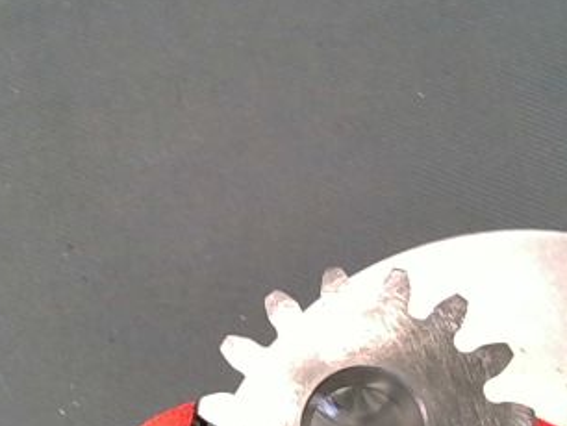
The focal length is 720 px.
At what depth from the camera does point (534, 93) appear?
0.16 m

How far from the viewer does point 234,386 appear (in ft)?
0.47

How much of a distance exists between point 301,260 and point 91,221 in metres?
0.04

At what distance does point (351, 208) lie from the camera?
0.15 meters

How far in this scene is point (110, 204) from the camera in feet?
0.50

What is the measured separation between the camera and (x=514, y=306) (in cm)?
14.2

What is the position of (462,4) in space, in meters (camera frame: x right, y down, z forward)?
(0.040, -0.046, 0.164)

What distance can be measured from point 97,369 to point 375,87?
0.08 m

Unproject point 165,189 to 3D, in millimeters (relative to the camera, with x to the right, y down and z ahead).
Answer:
(-25, -5, 154)

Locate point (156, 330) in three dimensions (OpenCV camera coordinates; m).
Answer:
(-0.026, 0.024, 0.147)

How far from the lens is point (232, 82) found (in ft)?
0.52

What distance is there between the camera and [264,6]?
0.536ft

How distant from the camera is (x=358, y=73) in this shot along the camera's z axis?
16.0 centimetres

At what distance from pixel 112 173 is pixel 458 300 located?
0.09 metres

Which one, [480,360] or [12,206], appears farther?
[12,206]

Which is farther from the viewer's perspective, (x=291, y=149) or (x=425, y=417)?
(x=291, y=149)

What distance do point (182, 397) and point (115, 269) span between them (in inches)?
1.17

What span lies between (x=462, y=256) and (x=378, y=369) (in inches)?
2.58

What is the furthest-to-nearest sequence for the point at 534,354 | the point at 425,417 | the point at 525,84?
the point at 525,84
the point at 534,354
the point at 425,417

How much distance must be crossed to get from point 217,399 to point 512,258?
3.16 inches

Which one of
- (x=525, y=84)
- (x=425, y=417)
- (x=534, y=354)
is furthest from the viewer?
(x=525, y=84)

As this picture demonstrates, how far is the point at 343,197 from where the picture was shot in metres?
0.15

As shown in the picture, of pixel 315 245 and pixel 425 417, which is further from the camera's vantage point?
pixel 315 245
